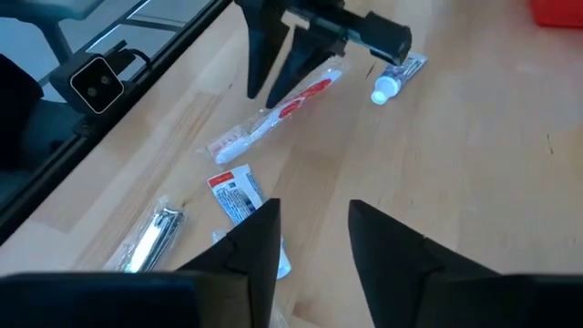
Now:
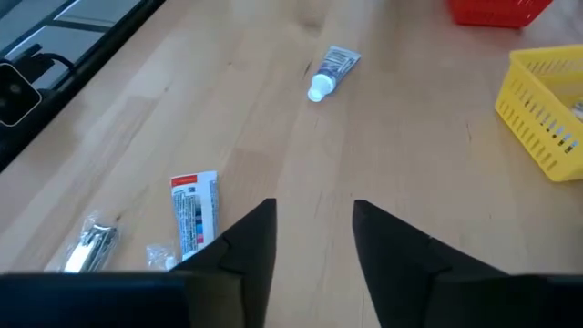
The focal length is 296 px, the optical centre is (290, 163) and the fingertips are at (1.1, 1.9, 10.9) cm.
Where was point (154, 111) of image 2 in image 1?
[219, 106]
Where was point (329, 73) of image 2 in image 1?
[394, 75]
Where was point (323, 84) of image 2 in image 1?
[388, 86]
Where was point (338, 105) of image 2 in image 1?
[402, 108]
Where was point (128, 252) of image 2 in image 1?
[193, 236]
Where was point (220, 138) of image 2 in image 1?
[280, 137]
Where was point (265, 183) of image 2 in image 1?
[323, 182]
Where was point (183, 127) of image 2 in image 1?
[245, 123]
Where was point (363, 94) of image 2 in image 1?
[428, 98]
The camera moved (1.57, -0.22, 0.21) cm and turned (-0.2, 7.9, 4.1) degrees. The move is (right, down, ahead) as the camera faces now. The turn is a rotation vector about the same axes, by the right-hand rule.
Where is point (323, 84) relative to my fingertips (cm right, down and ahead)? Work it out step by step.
In image 1: (388, 86)
Lens distortion: small
Without the rotation = (388, 86) rotated by (0.2, -7.9, -4.1) degrees = (339, 82)
Parallax in x = 339 - 323 = 16 px
Pixels from centre = 339 - 290 = 49 px
Depth = (focal length * move right - pixels from centre * move ahead) / parallax = (296 * 1.57 - 49 * 0.21) / 16 = (464.72 - 10.29) / 16 = 454.43 / 16 = 28.4 cm
Right of the camera = (x - centre x) * depth / focal length = (323 - 290) * 28.4 / 296 = 3.2 cm
Down from the camera = (y - centre y) * depth / focal length = (84 - 163) * 28.4 / 296 = -7.6 cm
Offset = (right, down, depth) - fingertips = (3.2, -7.6, 28.4) - (1.1, 1.9, 10.9) = (2.1, -9.5, 17.5) cm
Between the fingers? no
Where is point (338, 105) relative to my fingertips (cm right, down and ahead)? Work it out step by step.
In image 1: (402, 108)
Lens distortion: small
Without the rotation = (402, 108) rotated by (0.2, -7.9, -4.1) degrees = (353, 103)
Parallax in x = 353 - 338 = 15 px
Pixels from centre = 353 - 290 = 63 px
Depth = (focal length * move right - pixels from centre * move ahead) / parallax = (296 * 1.57 - 63 * 0.21) / 15 = (464.72 - 13.23) / 15 = 451.49 / 15 = 30.1 cm
Right of the camera = (x - centre x) * depth / focal length = (338 - 290) * 30.1 / 296 = 4.9 cm
Down from the camera = (y - centre y) * depth / focal length = (105 - 163) * 30.1 / 296 = -5.9 cm
Offset = (right, down, depth) - fingertips = (4.9, -5.9, 30.1) - (1.1, 1.9, 10.9) = (3.8, -7.8, 19.2) cm
Between the fingers? no
